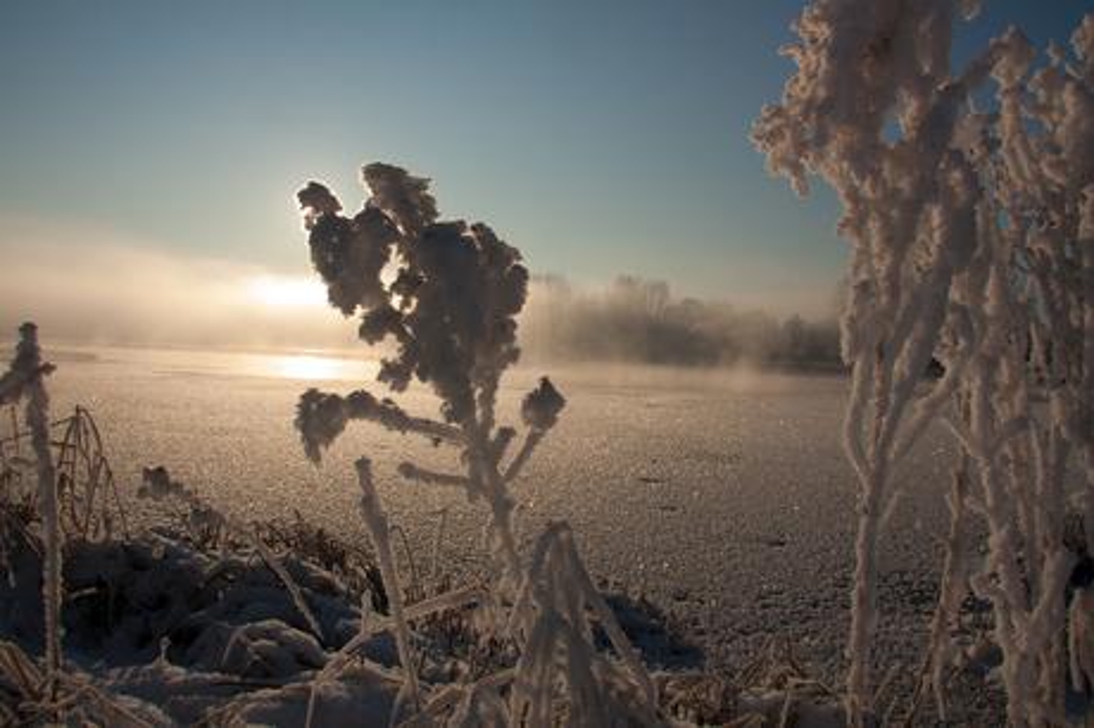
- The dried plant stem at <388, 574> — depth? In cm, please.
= 60.3
